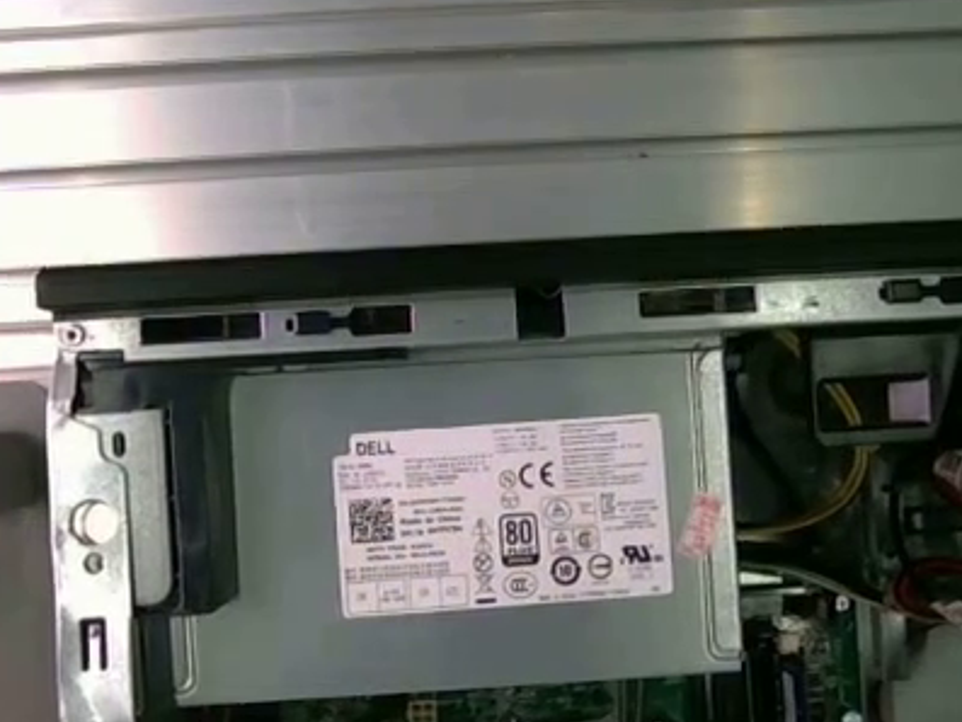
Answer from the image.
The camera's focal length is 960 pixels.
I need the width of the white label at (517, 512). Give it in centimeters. approx. 4.2 cm
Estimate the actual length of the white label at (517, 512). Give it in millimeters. approx. 76 mm
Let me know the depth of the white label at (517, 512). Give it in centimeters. approx. 22.4 cm
